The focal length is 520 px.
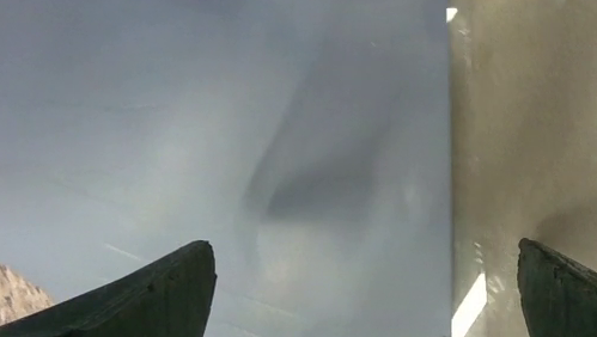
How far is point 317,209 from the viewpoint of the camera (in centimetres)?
16.4

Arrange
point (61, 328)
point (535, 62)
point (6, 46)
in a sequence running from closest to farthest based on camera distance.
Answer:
point (61, 328) → point (535, 62) → point (6, 46)

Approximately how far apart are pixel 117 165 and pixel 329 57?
8.4 centimetres

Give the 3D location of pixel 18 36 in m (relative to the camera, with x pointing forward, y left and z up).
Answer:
(0.181, 0.090, 0.043)

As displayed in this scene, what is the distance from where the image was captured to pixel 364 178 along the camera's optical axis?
155 mm

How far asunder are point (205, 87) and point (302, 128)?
3.3cm

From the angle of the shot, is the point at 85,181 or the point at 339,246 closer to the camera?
the point at 339,246

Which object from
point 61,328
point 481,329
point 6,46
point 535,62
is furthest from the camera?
point 6,46

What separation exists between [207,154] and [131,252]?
0.05 meters

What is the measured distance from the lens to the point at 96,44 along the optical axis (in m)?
0.17

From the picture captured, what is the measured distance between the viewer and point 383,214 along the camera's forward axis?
157 millimetres

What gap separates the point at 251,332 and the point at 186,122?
0.08 meters

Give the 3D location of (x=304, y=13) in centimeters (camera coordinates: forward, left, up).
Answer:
(14.6, -0.2, 4.3)

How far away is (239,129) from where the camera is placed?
16.4cm

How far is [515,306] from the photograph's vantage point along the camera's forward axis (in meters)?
0.15

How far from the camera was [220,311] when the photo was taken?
7.46 inches

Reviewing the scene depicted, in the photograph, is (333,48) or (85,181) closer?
(333,48)

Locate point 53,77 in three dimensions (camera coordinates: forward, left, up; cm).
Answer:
(18.2, 7.9, 3.0)

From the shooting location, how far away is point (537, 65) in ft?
0.42

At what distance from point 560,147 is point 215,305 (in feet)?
0.41

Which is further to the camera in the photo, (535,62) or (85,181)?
(85,181)

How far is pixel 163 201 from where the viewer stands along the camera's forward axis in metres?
0.18

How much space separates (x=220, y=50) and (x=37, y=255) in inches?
4.47
